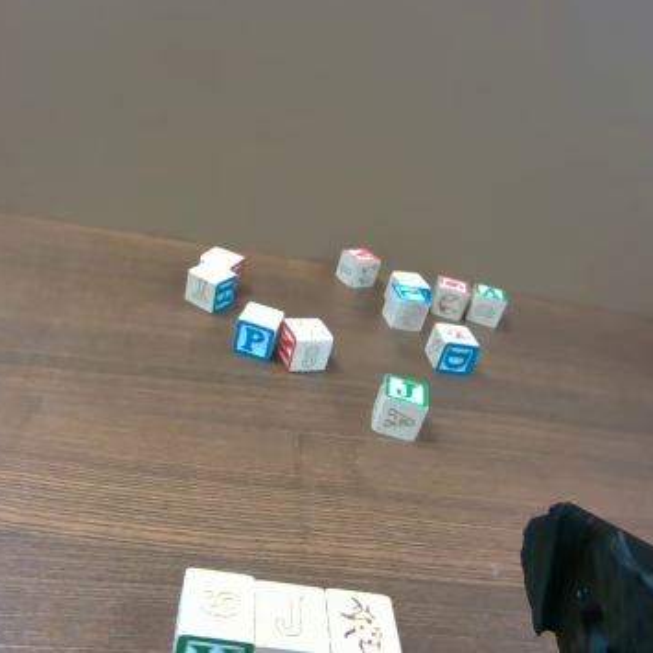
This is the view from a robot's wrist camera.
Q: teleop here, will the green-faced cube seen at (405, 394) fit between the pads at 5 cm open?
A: Yes
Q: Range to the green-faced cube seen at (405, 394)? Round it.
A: Its depth is about 40 cm.
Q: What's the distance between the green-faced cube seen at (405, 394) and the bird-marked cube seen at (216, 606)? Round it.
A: Somewhere around 21 cm.
